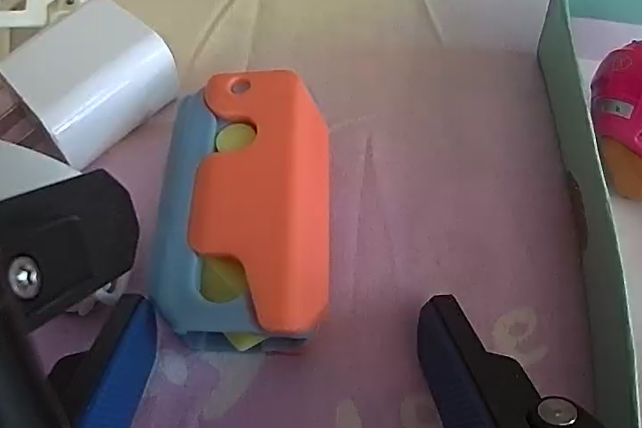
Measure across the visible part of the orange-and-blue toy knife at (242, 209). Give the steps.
Actual size: about 4.0 cm
Endpoints: (159, 209), (329, 209)
Apparent size = 329 - 159 = 170 px
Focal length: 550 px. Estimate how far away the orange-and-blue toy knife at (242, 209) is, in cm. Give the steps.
Distance from the camera = focal length * actual size / apparent size = 550 * 4.0 / 170 = 12.9 cm
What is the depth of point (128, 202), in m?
0.099
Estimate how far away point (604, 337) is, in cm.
10.4
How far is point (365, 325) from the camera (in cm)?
12.4
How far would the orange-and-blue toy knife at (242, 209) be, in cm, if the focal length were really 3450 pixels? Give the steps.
Distance from the camera = focal length * actual size / apparent size = 3450 * 4.0 / 170 = 81.2 cm
